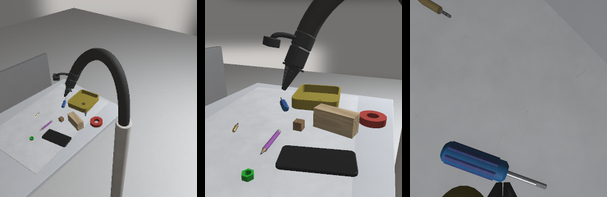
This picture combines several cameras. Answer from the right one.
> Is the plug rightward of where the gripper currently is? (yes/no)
no
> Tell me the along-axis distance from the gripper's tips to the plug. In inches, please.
4.2
